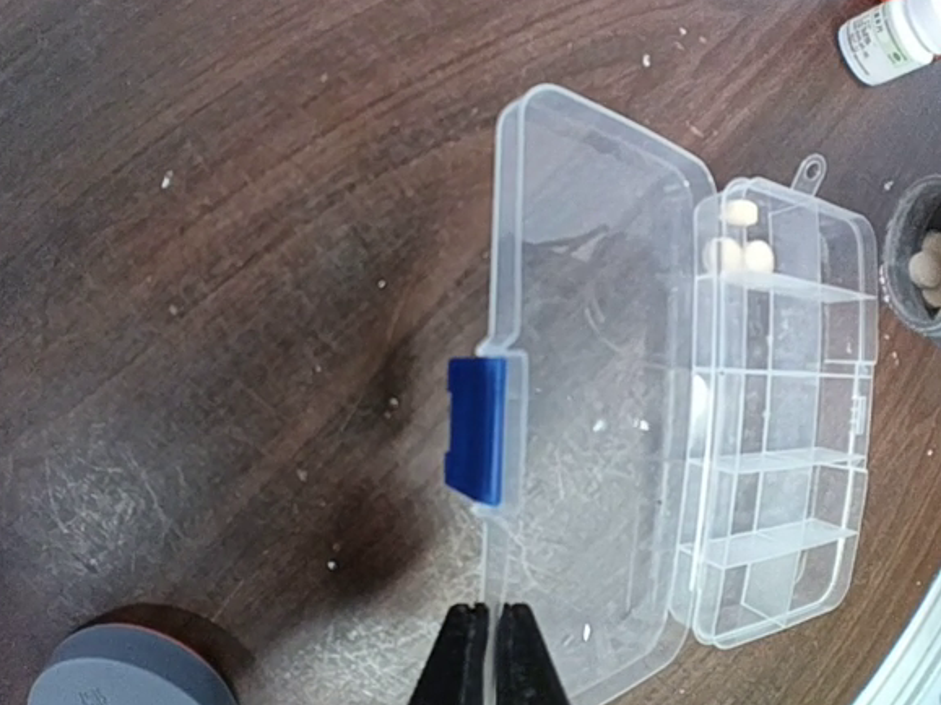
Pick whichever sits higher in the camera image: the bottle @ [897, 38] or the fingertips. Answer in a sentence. In the camera image, the bottle @ [897, 38] appears higher than the fingertips.
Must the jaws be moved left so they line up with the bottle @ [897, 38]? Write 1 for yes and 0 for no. 0
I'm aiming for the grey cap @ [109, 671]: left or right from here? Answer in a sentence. Compared with the jaws, the grey cap @ [109, 671] is off to the left.
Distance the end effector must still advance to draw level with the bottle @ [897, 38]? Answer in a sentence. Along where the gripper points, the separation between its tips and the bottle @ [897, 38] is 0.116 m.
